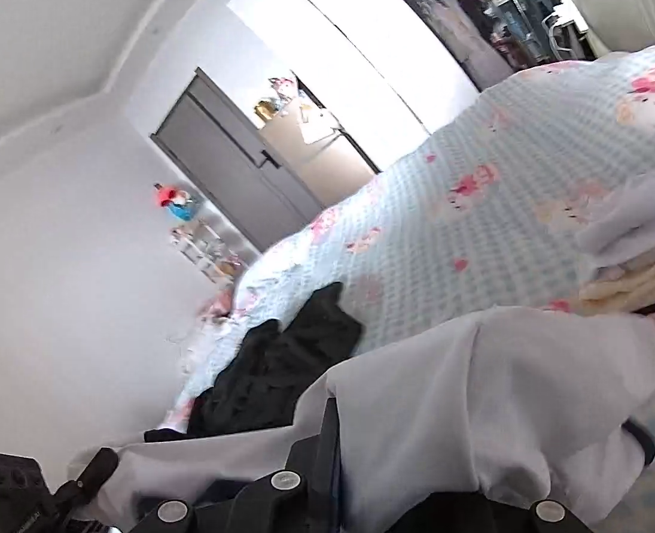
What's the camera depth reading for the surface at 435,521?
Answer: 63 mm
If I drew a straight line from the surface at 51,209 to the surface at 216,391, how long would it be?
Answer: 2698 mm
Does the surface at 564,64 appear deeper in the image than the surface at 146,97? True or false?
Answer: false
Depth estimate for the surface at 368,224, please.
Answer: 1166 mm
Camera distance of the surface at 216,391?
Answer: 713 mm
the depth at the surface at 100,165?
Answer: 2861 mm
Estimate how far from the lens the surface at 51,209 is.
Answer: 2340 mm
